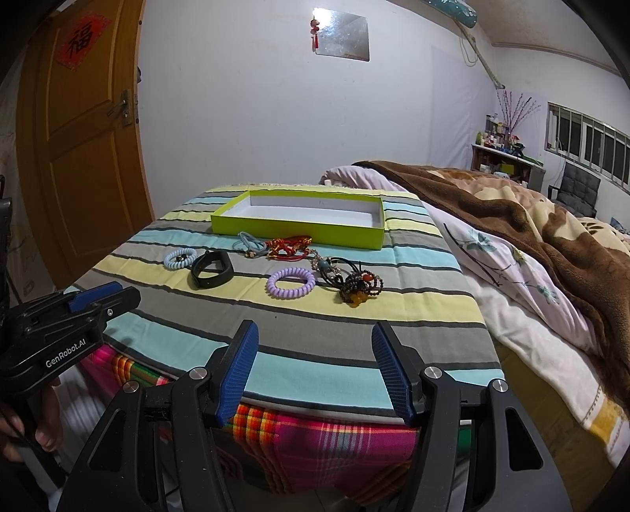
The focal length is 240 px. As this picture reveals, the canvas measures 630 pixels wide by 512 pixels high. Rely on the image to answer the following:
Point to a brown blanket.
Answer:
(532, 213)

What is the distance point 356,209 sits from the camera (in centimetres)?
46.0

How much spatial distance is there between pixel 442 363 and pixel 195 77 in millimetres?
1604

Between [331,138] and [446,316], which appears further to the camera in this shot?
[331,138]

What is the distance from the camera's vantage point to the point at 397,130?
154.7cm

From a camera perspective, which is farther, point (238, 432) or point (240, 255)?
point (240, 255)

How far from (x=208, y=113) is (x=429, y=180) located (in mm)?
1227

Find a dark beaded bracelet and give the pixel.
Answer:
[358, 286]

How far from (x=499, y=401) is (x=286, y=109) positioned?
156.7 cm

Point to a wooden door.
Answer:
(87, 138)

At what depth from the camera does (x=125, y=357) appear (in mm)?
168

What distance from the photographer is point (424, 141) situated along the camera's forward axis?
5.449 ft

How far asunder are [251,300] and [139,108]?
1514 mm

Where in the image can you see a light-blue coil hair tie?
(180, 258)

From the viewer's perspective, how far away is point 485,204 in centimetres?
59.8

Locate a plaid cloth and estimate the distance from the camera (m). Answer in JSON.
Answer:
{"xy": [315, 437], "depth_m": 0.131}

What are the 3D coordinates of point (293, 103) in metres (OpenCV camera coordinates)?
(-0.121, -0.980, 1.243)

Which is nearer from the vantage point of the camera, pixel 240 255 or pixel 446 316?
pixel 446 316

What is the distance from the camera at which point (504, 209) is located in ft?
1.836

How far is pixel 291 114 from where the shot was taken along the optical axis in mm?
1274

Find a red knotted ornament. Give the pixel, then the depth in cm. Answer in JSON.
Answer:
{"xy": [289, 246], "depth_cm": 35.0}

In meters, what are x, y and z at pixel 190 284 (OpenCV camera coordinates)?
(-0.151, 0.025, 0.272)

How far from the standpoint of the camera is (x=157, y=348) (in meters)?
0.184
